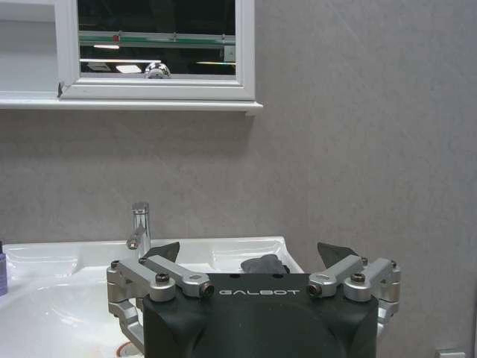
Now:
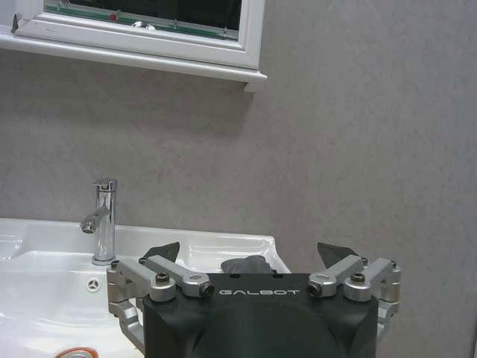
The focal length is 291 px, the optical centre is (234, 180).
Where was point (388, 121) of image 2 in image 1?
[375, 126]
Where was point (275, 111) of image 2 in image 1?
[274, 129]
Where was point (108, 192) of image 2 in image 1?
[143, 214]
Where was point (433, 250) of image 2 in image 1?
[428, 235]
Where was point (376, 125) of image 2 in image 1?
[364, 131]
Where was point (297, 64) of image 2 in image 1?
[288, 87]
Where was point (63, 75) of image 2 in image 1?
[96, 121]
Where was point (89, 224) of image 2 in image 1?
[133, 242]
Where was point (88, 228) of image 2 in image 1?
[132, 246]
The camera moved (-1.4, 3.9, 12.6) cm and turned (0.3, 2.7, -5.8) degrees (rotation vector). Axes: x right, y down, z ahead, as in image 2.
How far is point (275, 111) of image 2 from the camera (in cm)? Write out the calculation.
In image 1: (274, 129)
Lens distortion: small
Corrected for the turn = (274, 129) rotated by (-0.3, -2.7, 5.8) degrees = (265, 134)
Parallax in y = 134 - 111 = 23 px
Pixels from centre = 134 - 180 = -46 px
Depth = (focal length * move down - pixels from centre * move ahead) / parallax = (291 * 3.9 - (-46) * 12.6) / 23 = (1134.9 - (-579.6)) / 23 = 1714.5 / 23 = 74.5 cm
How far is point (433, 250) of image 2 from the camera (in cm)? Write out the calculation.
In image 1: (428, 235)
Lens distortion: small
Corrected for the turn = (428, 235) rotated by (-0.3, -2.7, 5.8) degrees = (403, 253)
Parallax in x = 403 - 433 = -30 px
Pixels from centre = 403 - 234 = 169 px
Depth = (focal length * move right - pixels from centre * move ahead) / parallax = (291 * (-1.4) - 169 * 12.6) / (-30) = (-407.4 - 2129.4) / (-30) = -2536.8 / (-30) = 84.6 cm
